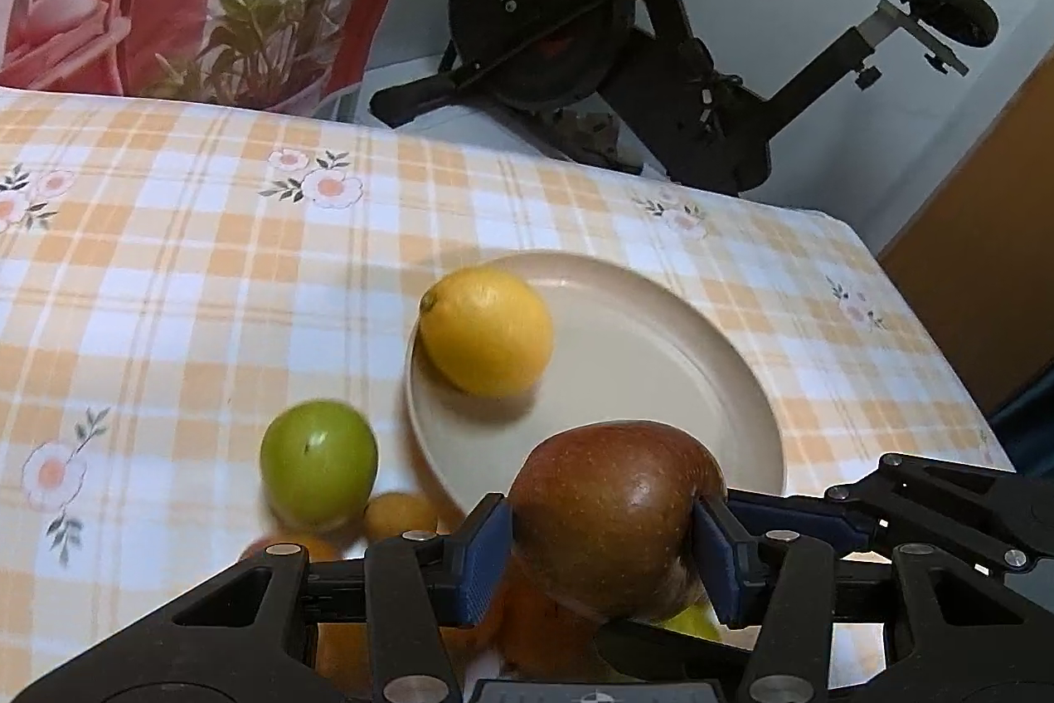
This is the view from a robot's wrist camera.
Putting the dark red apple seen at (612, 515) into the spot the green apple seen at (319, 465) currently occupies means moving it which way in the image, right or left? left
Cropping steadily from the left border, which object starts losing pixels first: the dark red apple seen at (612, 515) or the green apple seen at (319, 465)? the green apple
